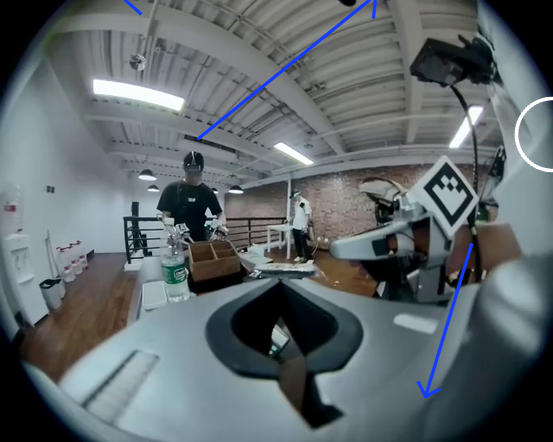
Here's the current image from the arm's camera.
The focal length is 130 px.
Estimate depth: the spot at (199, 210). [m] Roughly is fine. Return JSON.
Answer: {"value_m": 1.0}
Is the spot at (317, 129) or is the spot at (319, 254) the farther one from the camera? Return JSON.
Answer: {"value": "spot at (319, 254)"}
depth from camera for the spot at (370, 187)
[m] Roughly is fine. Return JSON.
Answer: {"value_m": 0.7}
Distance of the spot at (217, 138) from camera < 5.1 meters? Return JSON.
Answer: {"value": true}
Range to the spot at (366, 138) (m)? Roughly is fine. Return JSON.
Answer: {"value_m": 2.5}
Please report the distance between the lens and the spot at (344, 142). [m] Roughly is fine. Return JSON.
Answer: {"value_m": 2.9}
